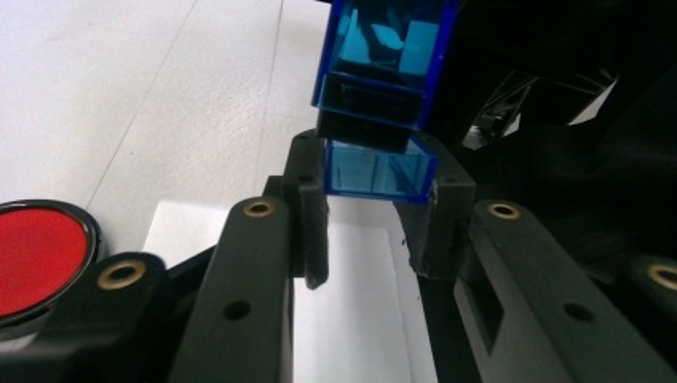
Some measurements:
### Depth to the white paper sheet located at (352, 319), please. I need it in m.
about 0.20 m

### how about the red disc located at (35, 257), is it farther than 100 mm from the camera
yes

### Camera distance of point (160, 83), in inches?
about 11 in

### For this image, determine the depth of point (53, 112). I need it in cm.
about 23 cm

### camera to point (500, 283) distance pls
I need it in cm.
about 7 cm

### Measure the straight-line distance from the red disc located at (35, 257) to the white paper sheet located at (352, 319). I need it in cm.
about 16 cm

